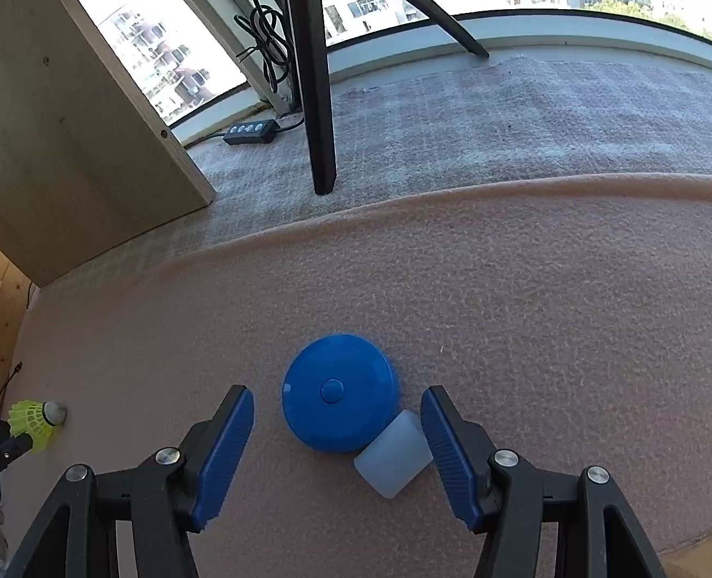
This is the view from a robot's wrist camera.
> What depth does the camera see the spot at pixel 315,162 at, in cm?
I'd estimate 19.5 centimeters.
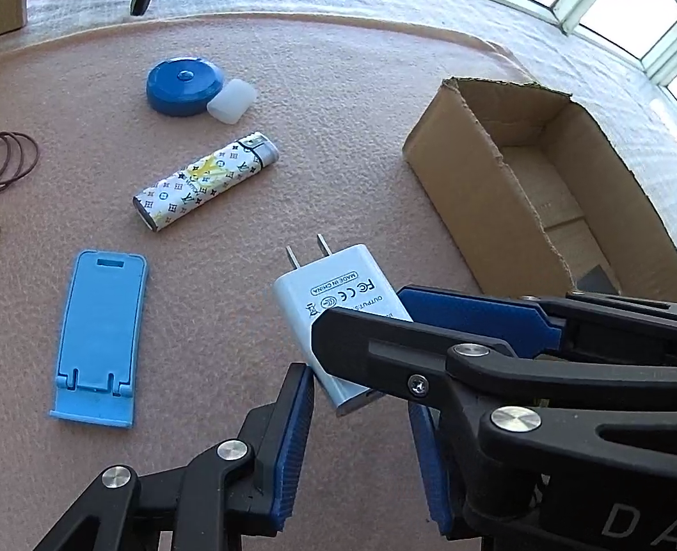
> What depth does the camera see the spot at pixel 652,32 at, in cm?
I'd estimate 81.2 centimeters.
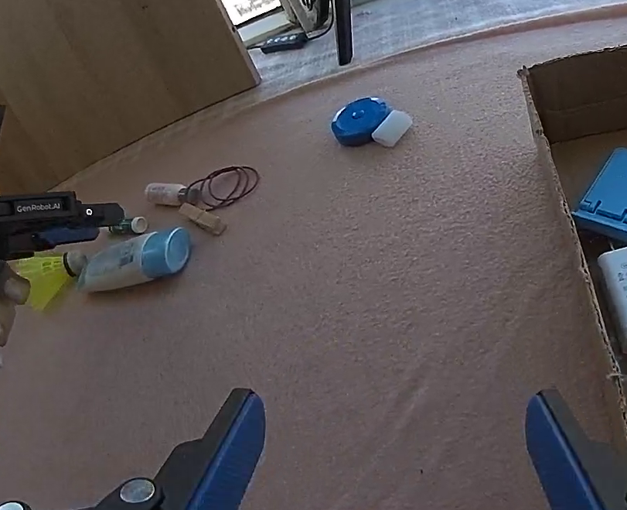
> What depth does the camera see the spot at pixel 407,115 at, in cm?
I'd estimate 35.4 centimeters.
